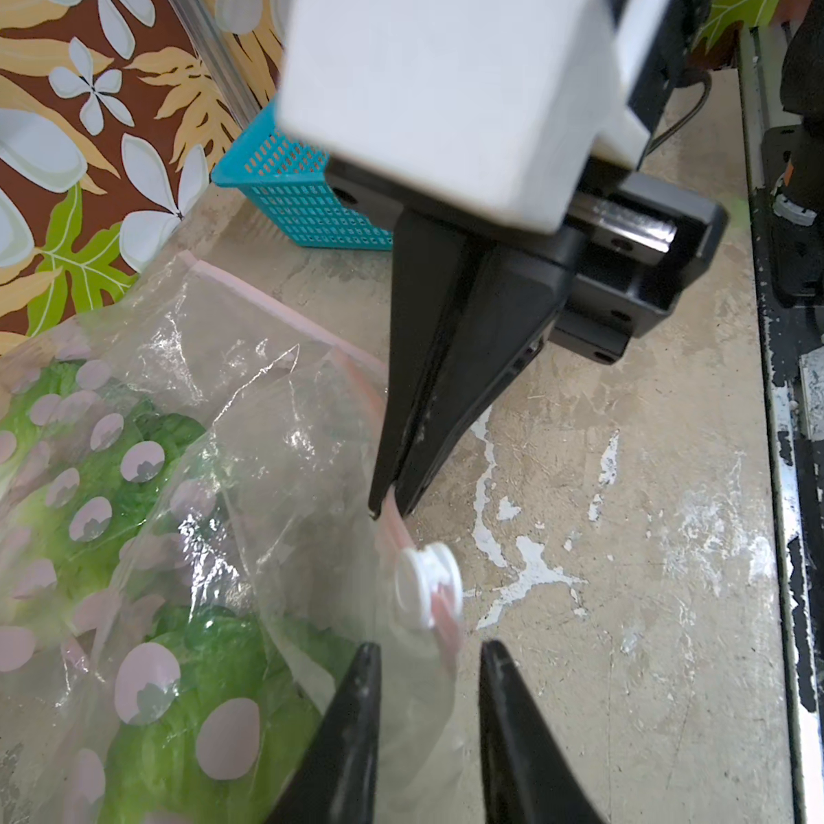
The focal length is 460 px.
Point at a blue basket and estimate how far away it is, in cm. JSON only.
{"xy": [308, 218], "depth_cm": 48.6}
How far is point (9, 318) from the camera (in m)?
0.531
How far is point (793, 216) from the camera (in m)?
0.362
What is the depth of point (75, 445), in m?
0.310
